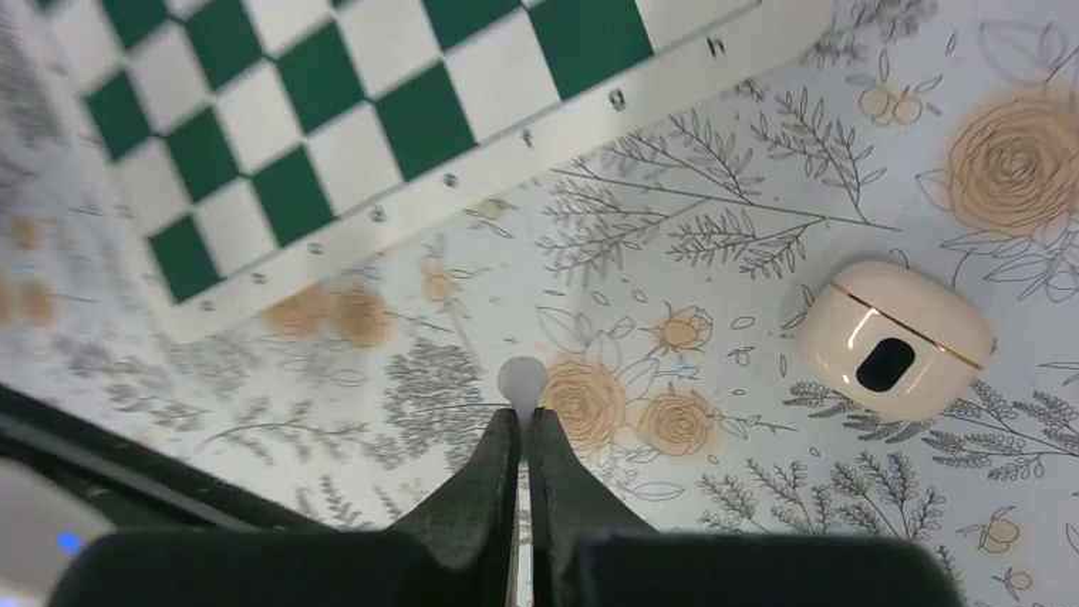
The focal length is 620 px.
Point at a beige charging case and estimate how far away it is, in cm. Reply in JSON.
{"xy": [897, 340], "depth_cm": 19.4}
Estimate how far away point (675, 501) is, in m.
0.26
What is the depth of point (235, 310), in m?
0.30
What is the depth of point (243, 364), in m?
0.31
